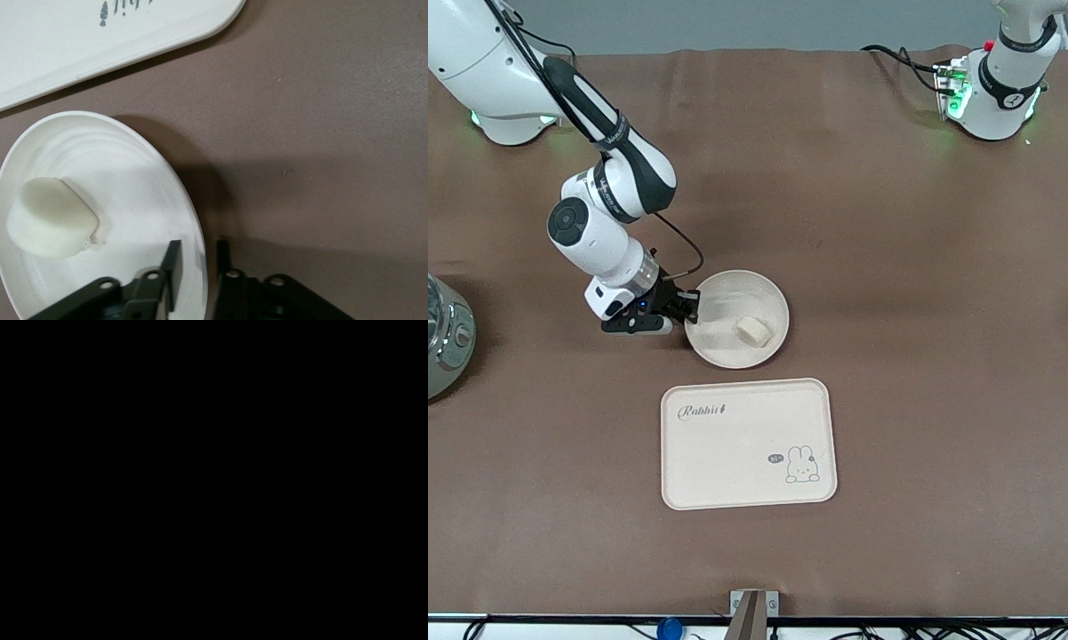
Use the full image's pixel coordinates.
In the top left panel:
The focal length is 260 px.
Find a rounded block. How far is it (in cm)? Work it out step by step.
Location: (50, 217)
Opposite edges: (38, 255), (68, 187)
Apparent span = √((68 - 38)² + (255 - 187)²) = 74 px
Physical span ≈ 4.8 cm
Depth = focal length × physical span / apparent span = 260 × 4.8 / 74 = 16.9 cm
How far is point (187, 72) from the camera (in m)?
0.16
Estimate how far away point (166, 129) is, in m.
0.17
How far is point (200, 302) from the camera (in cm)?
14.9
